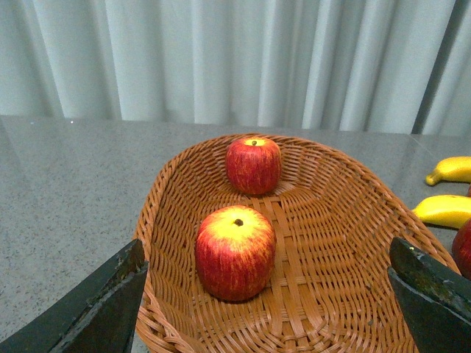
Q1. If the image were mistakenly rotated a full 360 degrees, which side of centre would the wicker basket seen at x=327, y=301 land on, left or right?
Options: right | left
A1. right

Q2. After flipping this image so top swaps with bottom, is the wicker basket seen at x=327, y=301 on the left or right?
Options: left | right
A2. right

